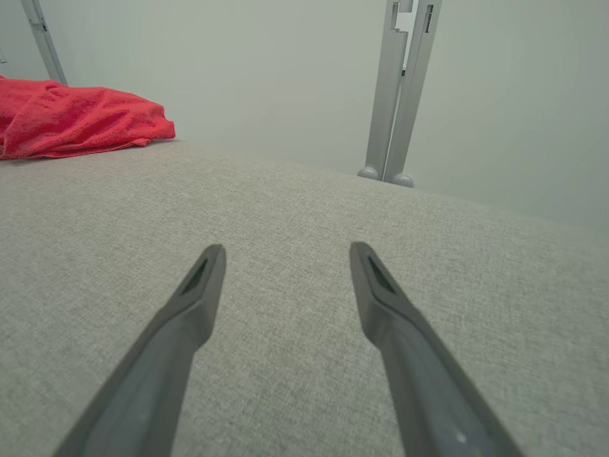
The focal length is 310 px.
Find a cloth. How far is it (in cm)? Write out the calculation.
Position in the image: (39, 118)
Endpoints: (49, 80), (58, 157)
Size in pixels = √((58 − 49)² + (157 − 80)²) = 78 px
Actual size ≈ 9.1 cm
Depth = focal length × actual size / size in pixels = 310 × 9.1 / 78 = 36.2 cm
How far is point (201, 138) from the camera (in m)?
0.793
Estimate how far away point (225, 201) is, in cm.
26.1
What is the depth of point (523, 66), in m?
0.414
